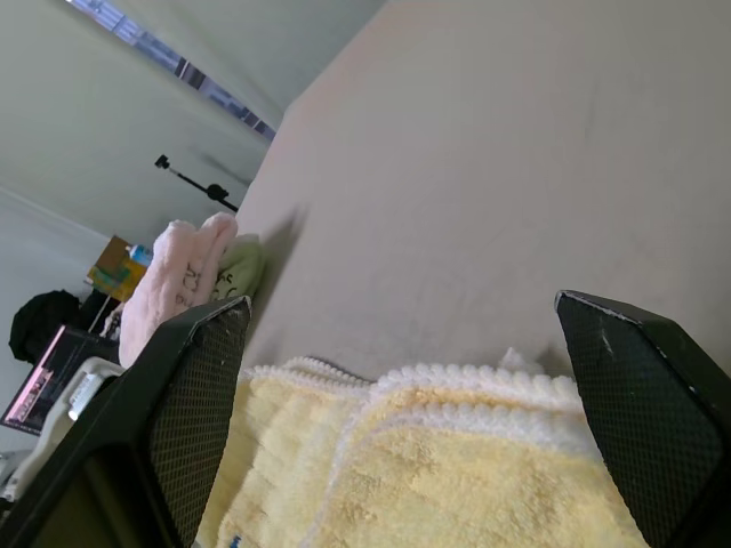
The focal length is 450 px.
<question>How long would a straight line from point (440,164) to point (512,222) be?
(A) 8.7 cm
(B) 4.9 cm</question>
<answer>(A)</answer>
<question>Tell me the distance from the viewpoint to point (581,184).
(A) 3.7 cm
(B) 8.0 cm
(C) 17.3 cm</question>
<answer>(C)</answer>
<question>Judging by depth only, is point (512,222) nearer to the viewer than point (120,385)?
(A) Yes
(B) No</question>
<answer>(B)</answer>
